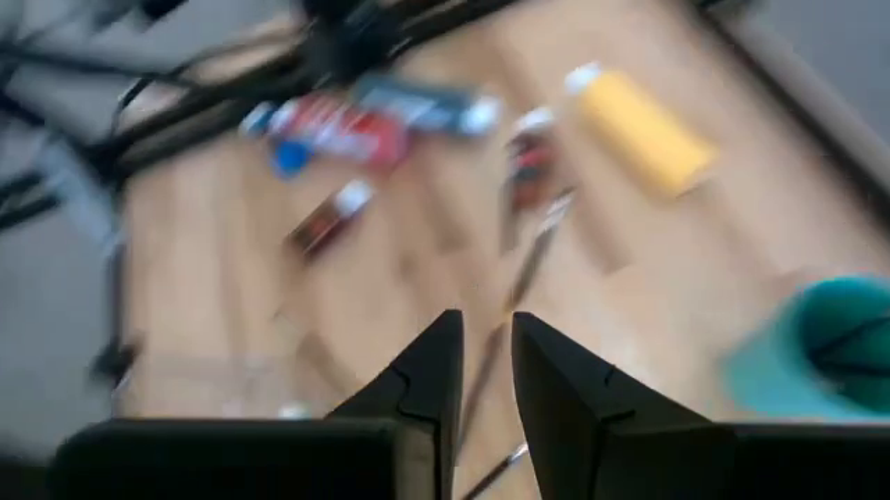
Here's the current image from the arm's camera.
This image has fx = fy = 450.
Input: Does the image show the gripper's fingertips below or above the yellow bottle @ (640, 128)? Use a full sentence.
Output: In the image, the gripper's fingertips are below the yellow bottle @ (640, 128).
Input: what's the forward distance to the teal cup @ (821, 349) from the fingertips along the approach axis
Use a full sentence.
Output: Projected onto the approach axis, the distance from the fingertips to the teal cup @ (821, 349) comes to 153 millimetres.
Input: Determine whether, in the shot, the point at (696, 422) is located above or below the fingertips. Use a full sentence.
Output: The point at (696, 422) appears below the fingertips in the shot.
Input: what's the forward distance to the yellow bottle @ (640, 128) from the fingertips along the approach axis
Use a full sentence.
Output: Projected onto the approach axis, the distance from the fingertips to the yellow bottle @ (640, 128) comes to 330 millimetres.
